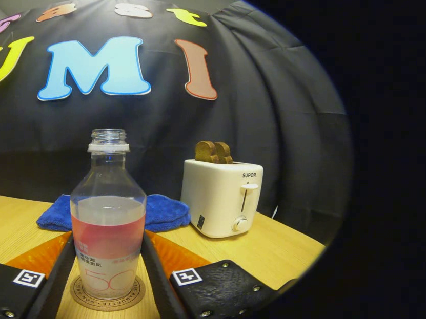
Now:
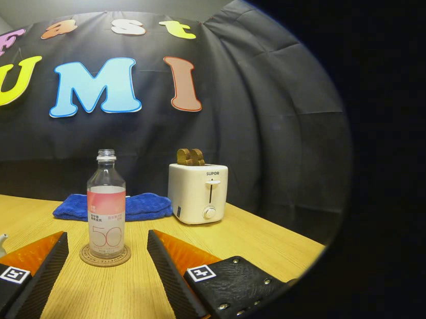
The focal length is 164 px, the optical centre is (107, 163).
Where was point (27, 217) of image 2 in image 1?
[6, 225]
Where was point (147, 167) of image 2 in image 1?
[156, 162]
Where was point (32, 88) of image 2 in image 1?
[20, 69]
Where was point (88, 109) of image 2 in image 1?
[85, 91]
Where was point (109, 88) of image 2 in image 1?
[111, 67]
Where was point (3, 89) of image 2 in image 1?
out of view
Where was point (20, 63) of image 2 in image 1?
[10, 45]
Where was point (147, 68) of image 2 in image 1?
[157, 49]
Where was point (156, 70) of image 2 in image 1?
[166, 51]
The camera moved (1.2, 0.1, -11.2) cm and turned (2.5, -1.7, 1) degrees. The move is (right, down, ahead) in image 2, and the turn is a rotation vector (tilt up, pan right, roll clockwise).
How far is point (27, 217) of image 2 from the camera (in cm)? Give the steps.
Match in image 1: (6, 225)
Lens distortion: too large to triangulate
Estimated depth ~ 40.2 cm
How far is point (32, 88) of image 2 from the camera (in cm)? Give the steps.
Match in image 1: (20, 69)
Lens distortion: too large to triangulate
Estimated depth ~ 56.9 cm
